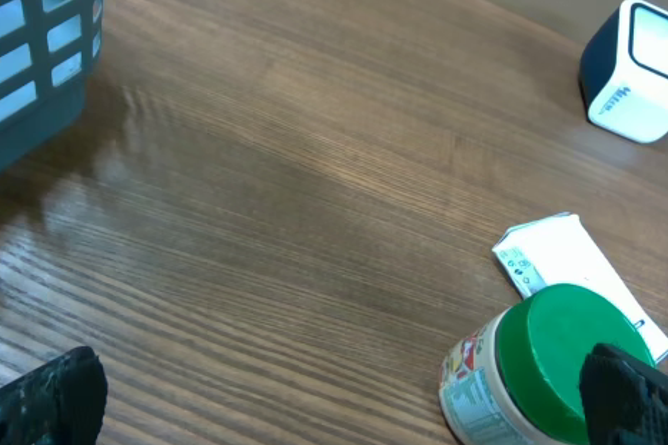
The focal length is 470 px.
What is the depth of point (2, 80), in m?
0.202
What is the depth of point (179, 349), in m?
0.228
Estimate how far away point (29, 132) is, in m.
0.250
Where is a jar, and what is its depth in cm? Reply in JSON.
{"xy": [511, 405], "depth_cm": 19.8}
